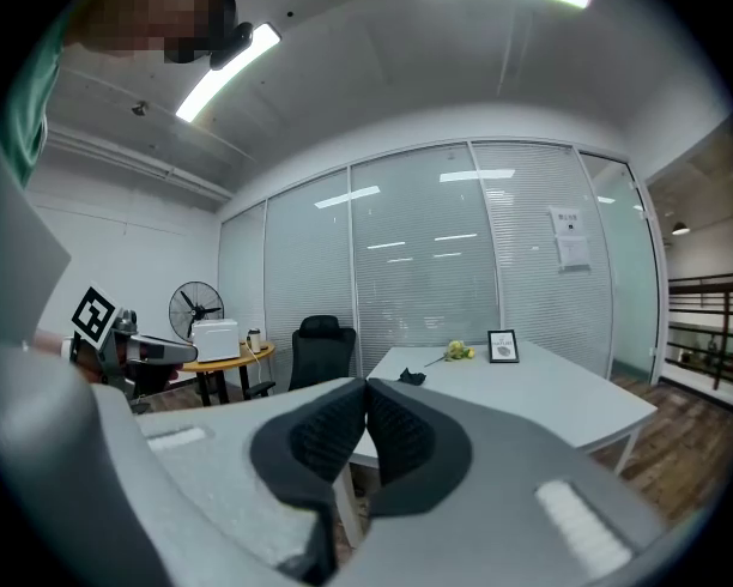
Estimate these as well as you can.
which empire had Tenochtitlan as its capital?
Tenochtitlan was the capital of the Aztec Empire.
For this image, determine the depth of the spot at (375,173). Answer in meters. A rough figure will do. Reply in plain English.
1.4 m.
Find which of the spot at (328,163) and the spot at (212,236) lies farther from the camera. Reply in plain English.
The farther one is the spot at (212,236).
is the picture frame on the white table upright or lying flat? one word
Upright
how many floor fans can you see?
Just one
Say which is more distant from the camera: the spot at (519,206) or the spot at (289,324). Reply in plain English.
The spot at (289,324) is further away.
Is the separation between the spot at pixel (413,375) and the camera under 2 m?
Yes.
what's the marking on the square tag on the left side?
It has a black and white fiducial-style pattern of blocky squares.
